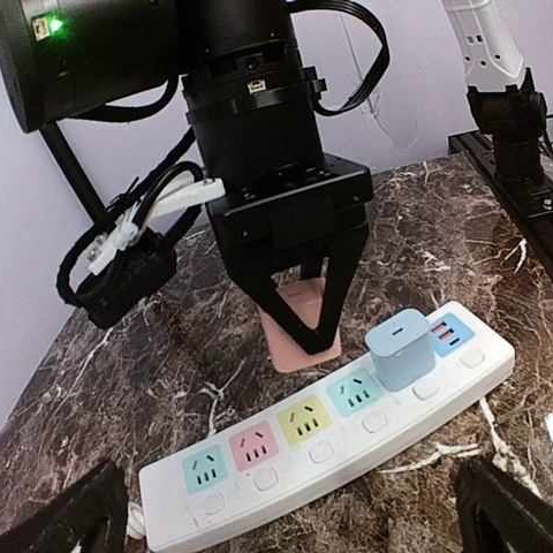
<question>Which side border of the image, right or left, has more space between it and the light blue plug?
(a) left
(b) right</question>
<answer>(a)</answer>
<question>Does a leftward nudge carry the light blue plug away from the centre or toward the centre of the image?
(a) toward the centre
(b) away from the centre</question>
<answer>(a)</answer>
